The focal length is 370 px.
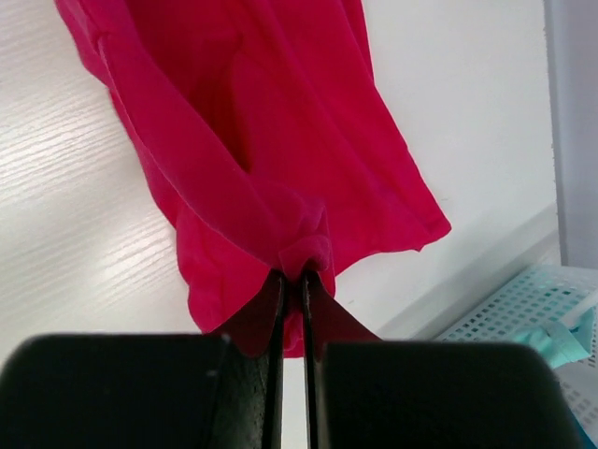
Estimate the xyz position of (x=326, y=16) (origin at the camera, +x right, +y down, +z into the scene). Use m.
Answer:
(0.020, -0.160, 0.279)

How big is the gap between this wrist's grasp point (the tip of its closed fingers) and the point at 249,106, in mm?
165

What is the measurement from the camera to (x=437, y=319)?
42.9 cm

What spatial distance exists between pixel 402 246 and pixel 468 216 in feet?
0.358

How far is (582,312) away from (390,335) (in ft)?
0.603

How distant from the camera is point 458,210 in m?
0.396

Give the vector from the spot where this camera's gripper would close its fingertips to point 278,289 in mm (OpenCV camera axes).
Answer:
(-4, 2, -39)

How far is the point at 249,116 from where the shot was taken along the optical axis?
0.273m

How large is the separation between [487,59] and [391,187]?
0.166 meters

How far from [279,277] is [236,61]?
19.7 cm

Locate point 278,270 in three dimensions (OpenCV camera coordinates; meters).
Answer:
(-0.008, 0.017, 0.134)

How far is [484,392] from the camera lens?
30mm

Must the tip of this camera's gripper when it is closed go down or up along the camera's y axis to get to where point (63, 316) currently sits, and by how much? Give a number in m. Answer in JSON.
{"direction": "down", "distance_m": 0.050}

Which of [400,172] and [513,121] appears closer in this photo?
[400,172]

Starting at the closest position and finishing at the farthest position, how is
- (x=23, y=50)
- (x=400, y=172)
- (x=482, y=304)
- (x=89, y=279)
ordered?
(x=23, y=50)
(x=89, y=279)
(x=400, y=172)
(x=482, y=304)

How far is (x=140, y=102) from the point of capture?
18.2 centimetres

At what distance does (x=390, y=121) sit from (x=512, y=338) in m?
0.217

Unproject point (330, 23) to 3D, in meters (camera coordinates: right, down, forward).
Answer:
(0.023, -0.155, 0.281)

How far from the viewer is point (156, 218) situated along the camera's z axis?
0.275 metres

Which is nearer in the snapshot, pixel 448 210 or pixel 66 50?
pixel 66 50

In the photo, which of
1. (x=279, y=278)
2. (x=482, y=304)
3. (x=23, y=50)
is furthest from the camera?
(x=482, y=304)

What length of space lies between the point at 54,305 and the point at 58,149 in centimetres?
11.3

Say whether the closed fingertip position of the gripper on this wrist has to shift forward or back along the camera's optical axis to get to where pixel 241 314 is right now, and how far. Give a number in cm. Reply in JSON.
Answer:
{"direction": "back", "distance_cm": 5.9}

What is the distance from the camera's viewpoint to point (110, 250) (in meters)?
0.268

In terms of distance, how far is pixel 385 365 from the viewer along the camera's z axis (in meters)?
0.032

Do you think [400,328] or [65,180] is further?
[400,328]

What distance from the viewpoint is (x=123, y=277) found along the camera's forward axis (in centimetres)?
27.7
